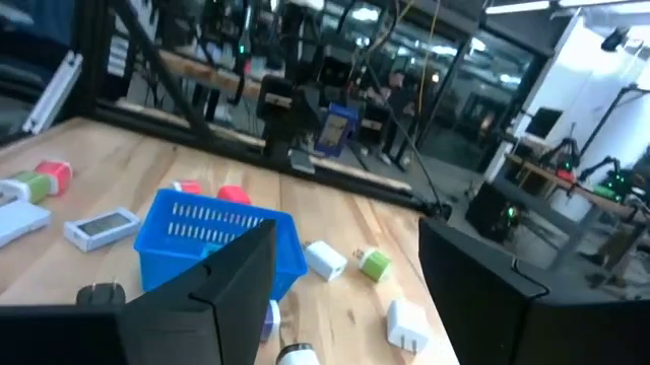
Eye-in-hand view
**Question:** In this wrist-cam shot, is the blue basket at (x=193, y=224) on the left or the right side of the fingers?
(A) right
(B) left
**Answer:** B

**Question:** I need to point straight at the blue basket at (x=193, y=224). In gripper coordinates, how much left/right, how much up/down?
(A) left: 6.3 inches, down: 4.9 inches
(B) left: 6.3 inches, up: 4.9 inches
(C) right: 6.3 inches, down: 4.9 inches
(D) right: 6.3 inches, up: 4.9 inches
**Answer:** A

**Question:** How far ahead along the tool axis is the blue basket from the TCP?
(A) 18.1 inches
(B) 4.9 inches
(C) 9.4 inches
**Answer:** C

